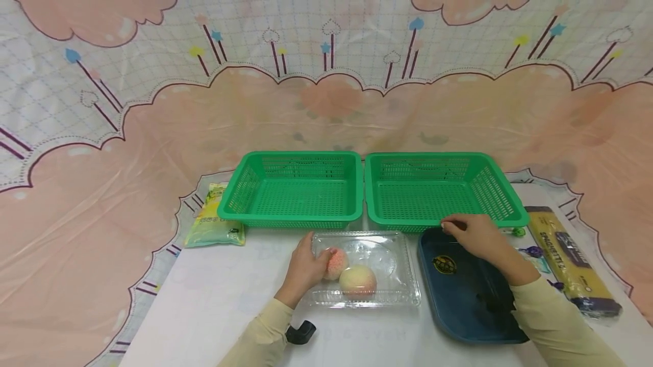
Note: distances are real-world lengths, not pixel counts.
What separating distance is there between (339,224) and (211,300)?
13.28 inches

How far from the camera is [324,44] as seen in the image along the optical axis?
465 millimetres

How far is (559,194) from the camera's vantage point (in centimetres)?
65.7

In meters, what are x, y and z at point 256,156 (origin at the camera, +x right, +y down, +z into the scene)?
(-0.227, -0.090, 0.724)

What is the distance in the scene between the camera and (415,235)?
0.55 m

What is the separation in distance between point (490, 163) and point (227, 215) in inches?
26.94

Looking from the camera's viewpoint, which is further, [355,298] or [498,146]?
[498,146]

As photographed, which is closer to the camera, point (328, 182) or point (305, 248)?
point (305, 248)

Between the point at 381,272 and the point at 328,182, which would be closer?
the point at 381,272

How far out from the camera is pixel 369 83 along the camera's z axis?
1.740ft

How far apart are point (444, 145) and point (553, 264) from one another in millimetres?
383

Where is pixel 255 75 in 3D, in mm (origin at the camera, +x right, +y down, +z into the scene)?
(-167, -258, 524)

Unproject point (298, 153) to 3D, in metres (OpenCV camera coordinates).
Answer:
(-0.104, -0.100, 0.730)

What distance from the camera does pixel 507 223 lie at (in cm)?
54.7

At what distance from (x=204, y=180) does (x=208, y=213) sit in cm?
12.4

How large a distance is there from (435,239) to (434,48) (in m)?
0.47

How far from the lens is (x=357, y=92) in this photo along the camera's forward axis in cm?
55.1

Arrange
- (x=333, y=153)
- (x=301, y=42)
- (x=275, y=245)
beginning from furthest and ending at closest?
(x=333, y=153), (x=275, y=245), (x=301, y=42)

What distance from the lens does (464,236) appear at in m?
0.44

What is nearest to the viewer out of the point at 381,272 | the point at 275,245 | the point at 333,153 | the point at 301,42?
the point at 301,42

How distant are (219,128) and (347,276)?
507 mm

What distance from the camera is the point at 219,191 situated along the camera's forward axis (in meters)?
0.73

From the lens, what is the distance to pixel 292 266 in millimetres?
468
